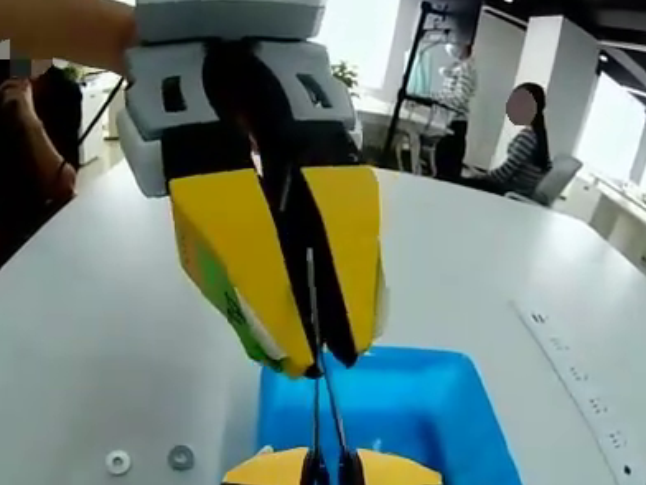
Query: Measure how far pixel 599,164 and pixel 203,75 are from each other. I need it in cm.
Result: 533.6 centimetres
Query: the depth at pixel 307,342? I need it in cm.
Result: 6.5 centimetres
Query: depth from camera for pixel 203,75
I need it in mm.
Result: 108 millimetres
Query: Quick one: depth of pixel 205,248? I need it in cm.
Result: 7.1 centimetres
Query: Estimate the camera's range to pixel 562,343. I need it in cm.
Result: 29.7 centimetres
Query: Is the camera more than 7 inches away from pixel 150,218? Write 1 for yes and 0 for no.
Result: 1
